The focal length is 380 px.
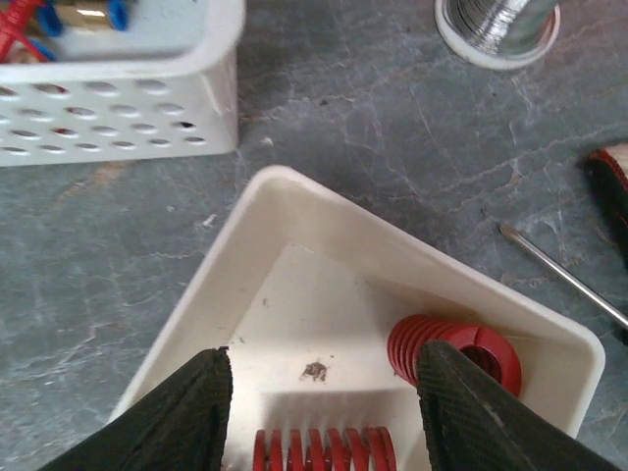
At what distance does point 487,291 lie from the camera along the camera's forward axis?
4.32 inches

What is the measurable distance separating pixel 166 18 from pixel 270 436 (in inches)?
7.97

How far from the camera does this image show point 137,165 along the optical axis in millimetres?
179

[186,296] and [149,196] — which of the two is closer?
[186,296]

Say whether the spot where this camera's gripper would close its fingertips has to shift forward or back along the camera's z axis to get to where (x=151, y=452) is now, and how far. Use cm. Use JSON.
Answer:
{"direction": "back", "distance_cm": 4.2}

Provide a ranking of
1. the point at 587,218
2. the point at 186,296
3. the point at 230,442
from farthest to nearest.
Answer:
the point at 587,218, the point at 230,442, the point at 186,296

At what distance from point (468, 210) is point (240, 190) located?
10.8 centimetres

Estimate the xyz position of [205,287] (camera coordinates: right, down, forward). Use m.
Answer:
(-0.030, 0.015, 0.106)

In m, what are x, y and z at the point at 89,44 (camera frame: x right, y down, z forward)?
(-0.108, -0.093, 0.184)

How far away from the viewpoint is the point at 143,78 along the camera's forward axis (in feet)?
0.329

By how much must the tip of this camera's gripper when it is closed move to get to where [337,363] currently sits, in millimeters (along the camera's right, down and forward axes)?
(10, 23, 70)

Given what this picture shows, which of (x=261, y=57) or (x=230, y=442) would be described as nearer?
(x=230, y=442)

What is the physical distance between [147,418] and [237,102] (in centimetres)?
15.6

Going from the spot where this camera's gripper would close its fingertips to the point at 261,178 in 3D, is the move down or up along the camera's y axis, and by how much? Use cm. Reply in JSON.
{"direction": "up", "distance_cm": 4.8}

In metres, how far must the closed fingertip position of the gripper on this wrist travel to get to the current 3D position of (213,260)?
0.039

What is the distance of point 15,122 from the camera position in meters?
0.129

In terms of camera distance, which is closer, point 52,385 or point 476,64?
point 52,385

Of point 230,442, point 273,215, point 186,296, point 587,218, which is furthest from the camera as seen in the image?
point 587,218

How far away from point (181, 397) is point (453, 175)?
0.521ft

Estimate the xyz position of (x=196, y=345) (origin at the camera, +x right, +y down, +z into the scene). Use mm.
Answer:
(-37, 36, 123)

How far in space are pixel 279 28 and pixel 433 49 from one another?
7.9 centimetres

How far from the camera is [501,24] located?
0.593ft

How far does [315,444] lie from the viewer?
0.142 m

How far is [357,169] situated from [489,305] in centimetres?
9.0

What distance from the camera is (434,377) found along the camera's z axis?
0.078 m

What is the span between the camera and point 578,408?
10.0 centimetres

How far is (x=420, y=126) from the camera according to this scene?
18.6 centimetres
